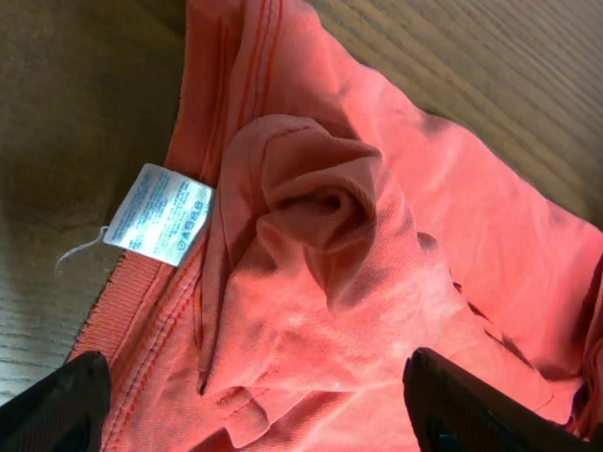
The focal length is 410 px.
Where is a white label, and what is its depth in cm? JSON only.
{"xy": [163, 211], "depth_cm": 14.4}
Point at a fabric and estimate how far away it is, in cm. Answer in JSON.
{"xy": [382, 249], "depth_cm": 13.5}
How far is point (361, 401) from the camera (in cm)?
18.5
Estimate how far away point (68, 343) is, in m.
0.143
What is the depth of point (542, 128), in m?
0.252
